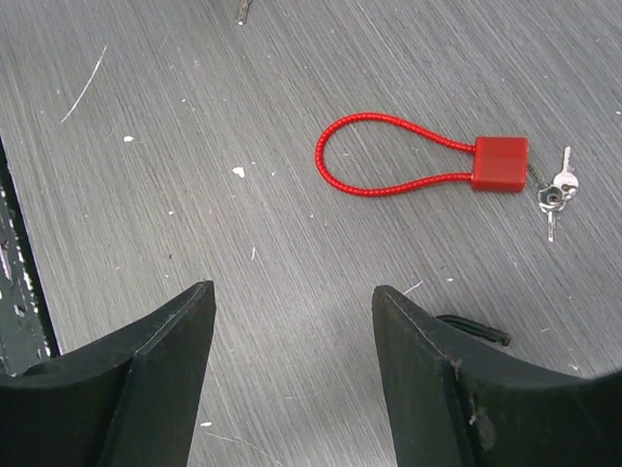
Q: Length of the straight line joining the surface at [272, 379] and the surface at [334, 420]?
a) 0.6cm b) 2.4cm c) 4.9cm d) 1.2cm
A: c
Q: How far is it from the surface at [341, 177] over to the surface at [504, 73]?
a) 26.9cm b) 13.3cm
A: b
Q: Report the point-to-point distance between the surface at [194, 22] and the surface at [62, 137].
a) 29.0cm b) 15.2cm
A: b
